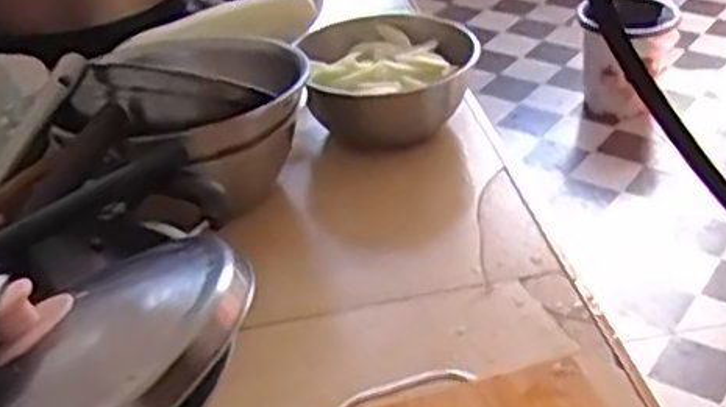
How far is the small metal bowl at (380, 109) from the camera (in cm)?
90.8
